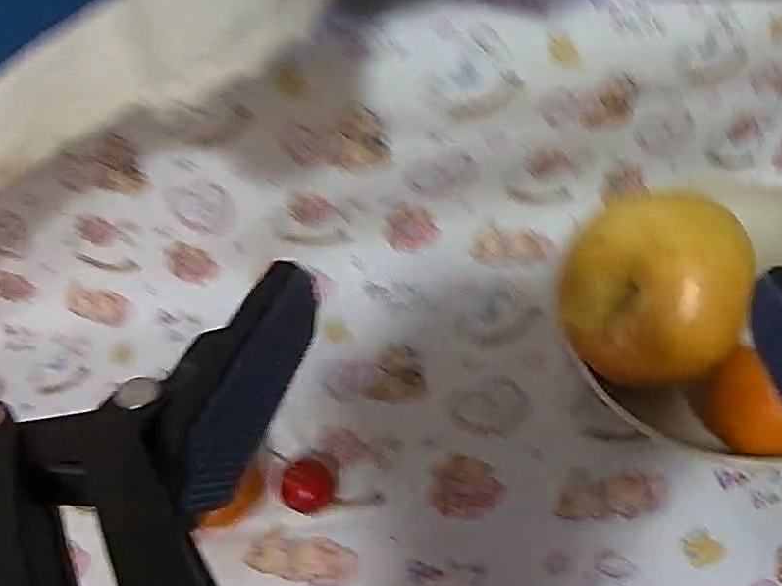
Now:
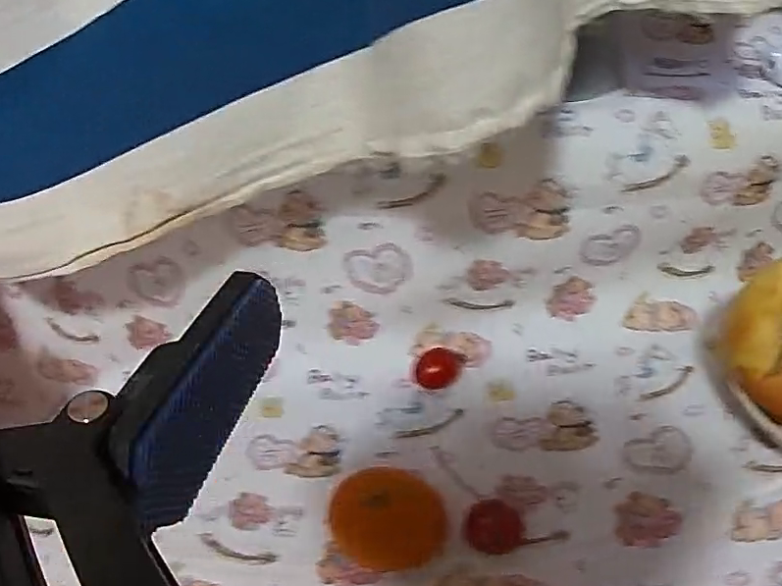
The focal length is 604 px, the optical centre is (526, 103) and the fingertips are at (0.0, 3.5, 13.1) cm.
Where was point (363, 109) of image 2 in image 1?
[127, 52]
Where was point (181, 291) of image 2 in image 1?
[28, 242]
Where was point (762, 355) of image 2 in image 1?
[592, 314]
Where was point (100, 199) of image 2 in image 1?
out of view
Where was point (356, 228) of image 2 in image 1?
[174, 167]
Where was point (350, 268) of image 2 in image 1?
[176, 207]
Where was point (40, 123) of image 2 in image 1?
out of view
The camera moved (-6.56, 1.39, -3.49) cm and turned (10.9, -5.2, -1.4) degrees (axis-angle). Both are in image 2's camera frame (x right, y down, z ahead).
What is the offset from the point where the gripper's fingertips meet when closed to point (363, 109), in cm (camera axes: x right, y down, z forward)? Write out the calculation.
In image 1: (127, 52)
Lens distortion: too large to triangulate
Depth ≈ 24.3 cm
Right of the camera = (x − centre x) × depth / focal length = (363 − 526) × 24.3 / 604 = -6.6 cm
Down from the camera = (y − centre y) × depth / focal length = (109 − 103) × 24.3 / 604 = 0.2 cm
From the fingertips = (right, down, depth) − fingertips = (-6.6, 0.2, 24.3) − (0.0, 3.5, 13.1) = (-6.6, -3.3, 11.2) cm
Between the fingers? no
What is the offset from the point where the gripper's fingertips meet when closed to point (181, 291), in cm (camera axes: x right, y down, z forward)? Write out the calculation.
In image 1: (28, 242)
Lens distortion: too large to triangulate
Depth ≈ 29.1 cm
Right of the camera ≈ -19.7 cm
Down from the camera ≈ 10.6 cm
From the fingertips = (right, down, depth) − fingertips = (-19.7, 10.6, 29.1) − (0.0, 3.5, 13.1) = (-19.7, 7.1, 16.0) cm
Between the fingers? no
